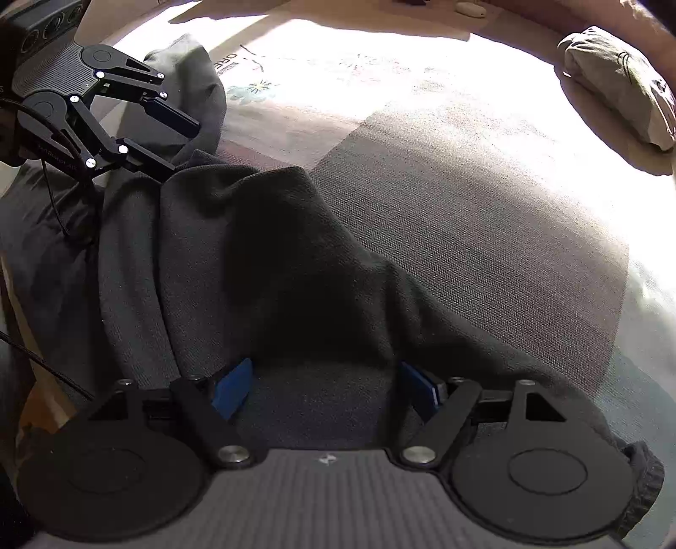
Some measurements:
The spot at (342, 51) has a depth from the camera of 28 cm.
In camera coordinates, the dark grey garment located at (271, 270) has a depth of 16 cm.
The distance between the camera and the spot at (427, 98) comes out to 23 cm.
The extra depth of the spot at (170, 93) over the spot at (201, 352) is 13 cm.
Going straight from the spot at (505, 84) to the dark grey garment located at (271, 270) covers 31 cm.
